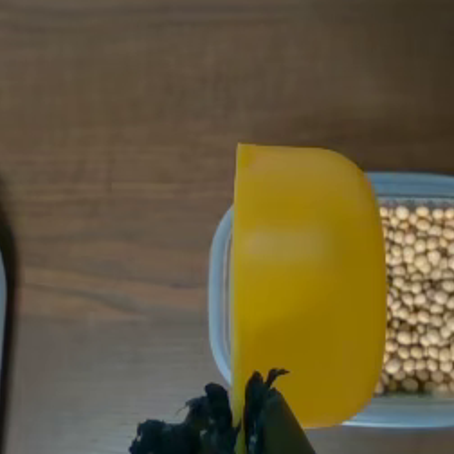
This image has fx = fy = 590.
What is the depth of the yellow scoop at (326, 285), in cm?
11.7
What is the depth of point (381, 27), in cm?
37.2
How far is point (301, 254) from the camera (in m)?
0.110
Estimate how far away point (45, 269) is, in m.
0.389
